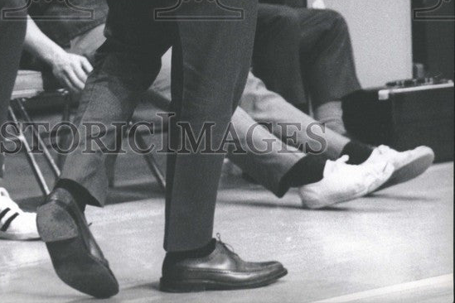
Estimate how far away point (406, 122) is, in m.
8.422
